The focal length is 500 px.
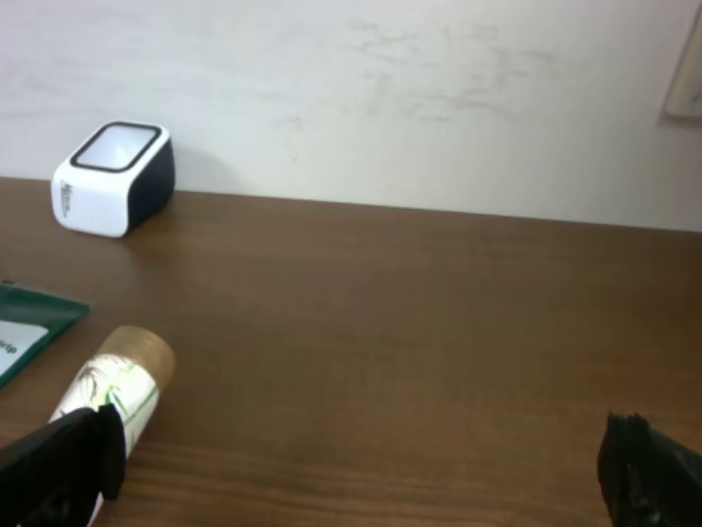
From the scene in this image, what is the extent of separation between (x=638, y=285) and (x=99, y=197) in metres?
0.550

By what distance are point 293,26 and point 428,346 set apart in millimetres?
374

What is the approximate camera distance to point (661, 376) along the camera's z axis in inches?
14.96

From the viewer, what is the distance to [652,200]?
610 mm

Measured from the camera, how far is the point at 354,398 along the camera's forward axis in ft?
1.111

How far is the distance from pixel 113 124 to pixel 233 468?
43.8 cm

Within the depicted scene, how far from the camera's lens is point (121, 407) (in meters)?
0.269

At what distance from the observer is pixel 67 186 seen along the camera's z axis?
49.6 centimetres

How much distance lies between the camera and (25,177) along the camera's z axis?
0.636 m

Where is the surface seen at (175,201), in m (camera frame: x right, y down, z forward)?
(-0.215, -0.076, 0.604)

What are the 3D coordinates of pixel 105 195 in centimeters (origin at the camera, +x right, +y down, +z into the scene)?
(-24.4, -6.8, 48.9)

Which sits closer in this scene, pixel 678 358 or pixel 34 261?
pixel 678 358

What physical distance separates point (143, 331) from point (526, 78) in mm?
473

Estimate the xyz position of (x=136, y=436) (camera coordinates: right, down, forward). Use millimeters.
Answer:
(-122, 98, 279)

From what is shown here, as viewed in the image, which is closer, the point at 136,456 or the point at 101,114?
the point at 136,456

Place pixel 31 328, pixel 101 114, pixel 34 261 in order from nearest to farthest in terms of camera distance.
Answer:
pixel 31 328, pixel 34 261, pixel 101 114

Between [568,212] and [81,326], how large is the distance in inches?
21.81

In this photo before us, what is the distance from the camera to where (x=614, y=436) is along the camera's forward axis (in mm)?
91

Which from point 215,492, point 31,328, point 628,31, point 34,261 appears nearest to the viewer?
point 215,492

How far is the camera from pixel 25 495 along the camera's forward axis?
0.072 meters

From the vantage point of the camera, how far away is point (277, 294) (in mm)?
442

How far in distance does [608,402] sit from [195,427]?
283 mm

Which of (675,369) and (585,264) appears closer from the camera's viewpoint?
(675,369)
